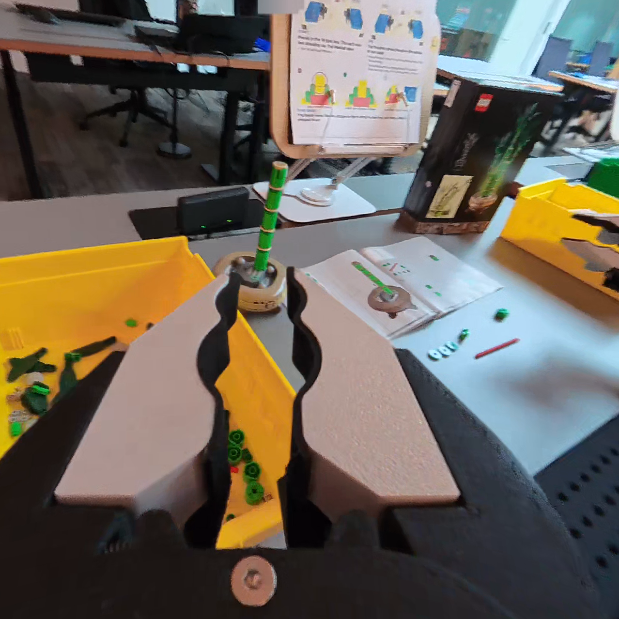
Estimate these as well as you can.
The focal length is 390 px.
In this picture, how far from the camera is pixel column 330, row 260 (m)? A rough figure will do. 0.64 m
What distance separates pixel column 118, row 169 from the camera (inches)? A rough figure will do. 90 in
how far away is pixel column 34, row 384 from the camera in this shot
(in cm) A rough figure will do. 34 cm
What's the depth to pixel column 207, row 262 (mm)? 569 mm
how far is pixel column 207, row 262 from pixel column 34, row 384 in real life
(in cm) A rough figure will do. 29 cm
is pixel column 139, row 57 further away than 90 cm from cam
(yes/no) yes
